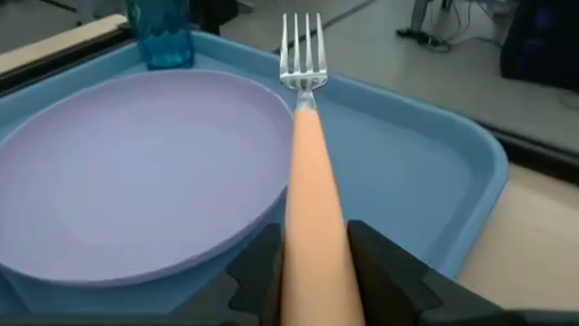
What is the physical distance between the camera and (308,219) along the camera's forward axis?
0.325ft

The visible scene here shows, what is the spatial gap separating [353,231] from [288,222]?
1.8 centimetres

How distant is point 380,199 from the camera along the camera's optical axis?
28.1 cm

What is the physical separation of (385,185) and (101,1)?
2904mm

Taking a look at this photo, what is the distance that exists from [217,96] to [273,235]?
0.286m

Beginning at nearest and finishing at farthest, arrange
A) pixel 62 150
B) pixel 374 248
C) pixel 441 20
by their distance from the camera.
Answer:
pixel 374 248 < pixel 62 150 < pixel 441 20

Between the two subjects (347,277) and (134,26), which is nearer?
(347,277)

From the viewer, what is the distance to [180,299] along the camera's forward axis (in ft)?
0.717

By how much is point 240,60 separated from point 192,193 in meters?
0.207

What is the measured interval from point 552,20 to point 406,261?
8.384 ft

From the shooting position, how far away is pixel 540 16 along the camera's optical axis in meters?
2.115

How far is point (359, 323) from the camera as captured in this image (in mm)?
78

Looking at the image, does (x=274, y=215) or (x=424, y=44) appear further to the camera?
(x=424, y=44)

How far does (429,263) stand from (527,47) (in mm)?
2474

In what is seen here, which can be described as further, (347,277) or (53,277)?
(53,277)

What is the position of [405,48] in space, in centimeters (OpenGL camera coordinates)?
(79.7, 78.7, -265.3)

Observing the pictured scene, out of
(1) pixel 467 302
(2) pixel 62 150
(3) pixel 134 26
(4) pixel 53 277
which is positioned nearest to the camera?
(1) pixel 467 302

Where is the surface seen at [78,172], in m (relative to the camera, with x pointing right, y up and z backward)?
(-0.175, -0.008, -0.302)

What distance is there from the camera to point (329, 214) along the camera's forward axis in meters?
0.102

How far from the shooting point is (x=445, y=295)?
65 millimetres

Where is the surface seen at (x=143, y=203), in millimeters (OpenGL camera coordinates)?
(-110, -31, -276)

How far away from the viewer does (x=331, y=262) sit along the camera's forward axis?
8.8cm

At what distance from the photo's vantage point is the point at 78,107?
350mm
